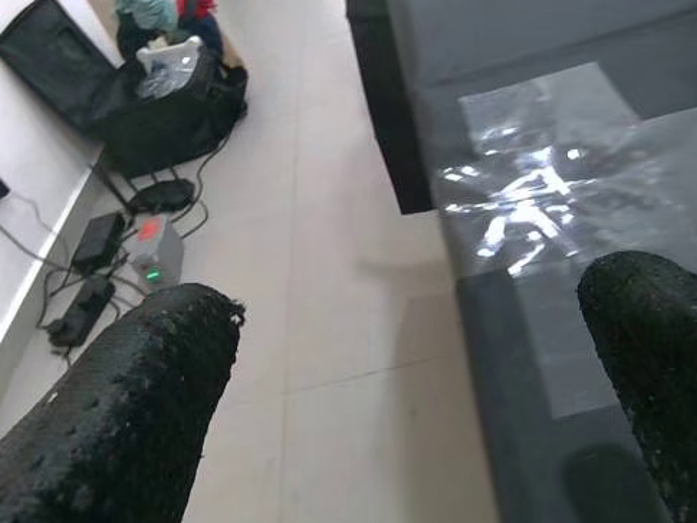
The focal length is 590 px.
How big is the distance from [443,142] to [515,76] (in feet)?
0.168

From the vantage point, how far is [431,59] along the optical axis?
0.975ft

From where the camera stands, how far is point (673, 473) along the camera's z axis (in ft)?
0.248

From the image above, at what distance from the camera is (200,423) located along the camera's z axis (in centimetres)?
8.7

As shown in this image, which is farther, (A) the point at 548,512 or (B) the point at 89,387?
(A) the point at 548,512

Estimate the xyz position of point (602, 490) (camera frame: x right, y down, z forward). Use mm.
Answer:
(52, 48, 121)

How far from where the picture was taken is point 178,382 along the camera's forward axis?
79mm

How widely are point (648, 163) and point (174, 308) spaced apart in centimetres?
16.2

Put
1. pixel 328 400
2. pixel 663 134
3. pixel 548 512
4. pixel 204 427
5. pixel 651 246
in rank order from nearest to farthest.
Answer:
pixel 204 427 → pixel 548 512 → pixel 651 246 → pixel 663 134 → pixel 328 400

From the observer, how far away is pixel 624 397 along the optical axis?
9.0cm

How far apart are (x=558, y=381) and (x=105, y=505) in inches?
4.33

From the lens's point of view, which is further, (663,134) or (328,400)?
(328,400)

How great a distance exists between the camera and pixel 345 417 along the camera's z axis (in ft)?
3.385

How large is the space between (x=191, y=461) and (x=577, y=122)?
0.612ft

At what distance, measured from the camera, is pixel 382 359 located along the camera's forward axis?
1096 mm

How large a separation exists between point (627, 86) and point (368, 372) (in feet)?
2.987

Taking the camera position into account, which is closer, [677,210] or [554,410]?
[554,410]

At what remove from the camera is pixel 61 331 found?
142.8 centimetres

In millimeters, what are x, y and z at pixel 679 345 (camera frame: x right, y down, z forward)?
(42, 11, 74)

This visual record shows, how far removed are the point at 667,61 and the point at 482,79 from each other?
0.075 m

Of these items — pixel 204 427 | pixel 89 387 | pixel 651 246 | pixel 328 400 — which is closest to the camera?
pixel 89 387

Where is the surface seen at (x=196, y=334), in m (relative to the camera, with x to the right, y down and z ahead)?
(-0.022, 0.011, 0.087)

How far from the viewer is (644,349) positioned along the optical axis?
8.1cm
